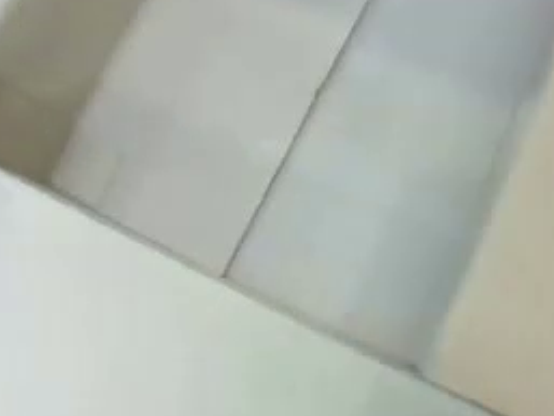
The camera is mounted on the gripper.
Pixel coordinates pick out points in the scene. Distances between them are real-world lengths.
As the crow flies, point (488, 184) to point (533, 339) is 0.164 metres.
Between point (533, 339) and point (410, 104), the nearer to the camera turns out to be point (533, 339).
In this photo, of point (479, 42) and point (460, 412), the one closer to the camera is point (460, 412).
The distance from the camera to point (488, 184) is 0.382 metres.
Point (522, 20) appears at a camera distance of 0.394 metres.
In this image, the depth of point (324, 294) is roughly 0.399 metres.
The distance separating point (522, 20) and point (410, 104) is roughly 0.075 metres.
